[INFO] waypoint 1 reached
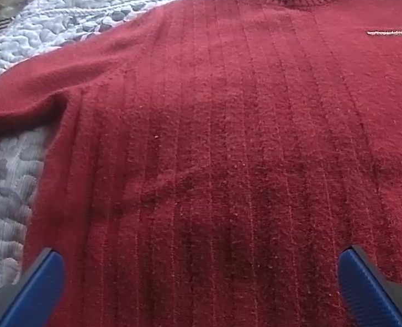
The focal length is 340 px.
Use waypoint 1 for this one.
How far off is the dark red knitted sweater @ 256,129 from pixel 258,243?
~8.2 cm
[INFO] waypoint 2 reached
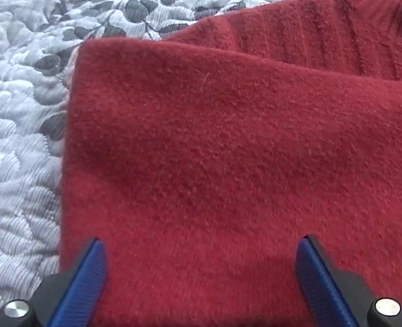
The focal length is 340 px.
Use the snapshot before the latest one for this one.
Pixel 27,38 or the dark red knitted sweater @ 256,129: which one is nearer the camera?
The dark red knitted sweater @ 256,129
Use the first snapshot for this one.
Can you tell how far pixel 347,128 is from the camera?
~22.2 cm
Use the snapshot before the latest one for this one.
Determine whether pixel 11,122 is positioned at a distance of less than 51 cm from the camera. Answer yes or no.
Yes
